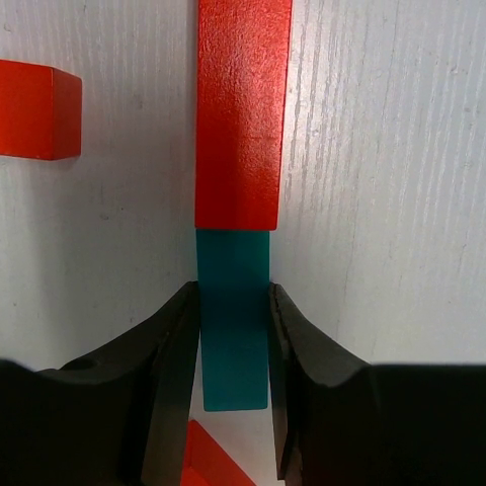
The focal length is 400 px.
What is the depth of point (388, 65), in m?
0.13
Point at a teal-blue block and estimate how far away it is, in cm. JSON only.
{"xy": [232, 257], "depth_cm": 13.8}
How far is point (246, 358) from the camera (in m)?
0.15
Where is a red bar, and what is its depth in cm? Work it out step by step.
Location: (243, 32)
Edge pixels: (198, 114), (283, 115)
Apparent size = √((283 - 198)² + (115 - 114)²) = 85 px
True size ≈ 2.4 cm
Depth = focal length · true size / apparent size = 400 · 2.4 / 85 = 11.3 cm
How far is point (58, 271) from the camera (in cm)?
14.5
